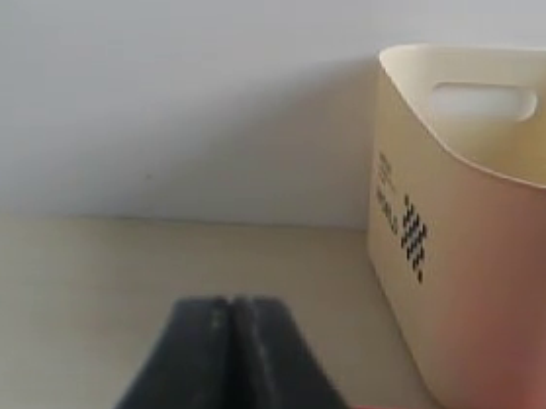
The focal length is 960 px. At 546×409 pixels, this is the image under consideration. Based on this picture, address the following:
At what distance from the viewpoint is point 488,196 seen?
1.473ft

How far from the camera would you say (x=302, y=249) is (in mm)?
658

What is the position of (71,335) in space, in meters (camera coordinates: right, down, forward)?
(-0.112, 0.073, 0.542)

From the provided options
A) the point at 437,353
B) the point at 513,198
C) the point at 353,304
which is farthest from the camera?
the point at 353,304

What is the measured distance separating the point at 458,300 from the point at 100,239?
0.262 meters

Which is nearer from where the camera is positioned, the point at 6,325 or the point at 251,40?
the point at 6,325

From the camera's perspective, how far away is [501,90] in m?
0.667

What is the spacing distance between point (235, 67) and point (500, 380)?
0.861 feet

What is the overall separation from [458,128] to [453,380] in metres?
0.228

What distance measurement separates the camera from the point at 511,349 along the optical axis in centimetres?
47.6

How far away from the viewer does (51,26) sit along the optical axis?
60.5cm

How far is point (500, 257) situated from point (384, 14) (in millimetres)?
221

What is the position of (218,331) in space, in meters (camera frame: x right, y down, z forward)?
(-0.006, 0.014, 0.106)

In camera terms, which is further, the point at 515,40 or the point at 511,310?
the point at 515,40

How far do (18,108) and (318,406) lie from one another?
572 millimetres

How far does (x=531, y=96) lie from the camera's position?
671 millimetres

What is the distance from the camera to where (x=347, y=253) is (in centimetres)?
65.8

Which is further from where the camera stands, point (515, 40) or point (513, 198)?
point (515, 40)

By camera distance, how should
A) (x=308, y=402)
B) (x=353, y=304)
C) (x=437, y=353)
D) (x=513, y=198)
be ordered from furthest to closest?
(x=353, y=304) > (x=437, y=353) > (x=513, y=198) > (x=308, y=402)

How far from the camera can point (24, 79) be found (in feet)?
2.038

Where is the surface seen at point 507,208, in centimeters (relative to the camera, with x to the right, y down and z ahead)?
(10.6, 0.1, 44.3)

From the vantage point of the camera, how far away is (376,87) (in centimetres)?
64.4

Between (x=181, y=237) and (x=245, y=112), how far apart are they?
0.315 feet
